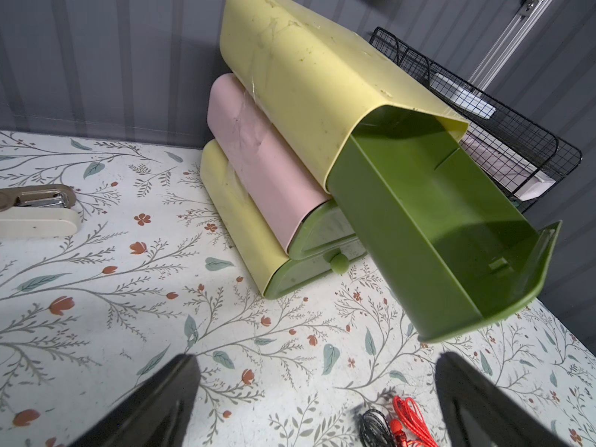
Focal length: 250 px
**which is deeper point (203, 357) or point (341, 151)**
point (203, 357)

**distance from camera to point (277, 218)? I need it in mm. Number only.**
225

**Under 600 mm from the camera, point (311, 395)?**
Yes.

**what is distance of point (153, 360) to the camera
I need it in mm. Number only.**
217

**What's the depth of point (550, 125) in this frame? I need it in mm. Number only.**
539

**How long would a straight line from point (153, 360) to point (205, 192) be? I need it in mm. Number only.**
213

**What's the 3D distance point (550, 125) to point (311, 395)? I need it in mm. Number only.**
740

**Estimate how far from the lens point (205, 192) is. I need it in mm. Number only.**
369

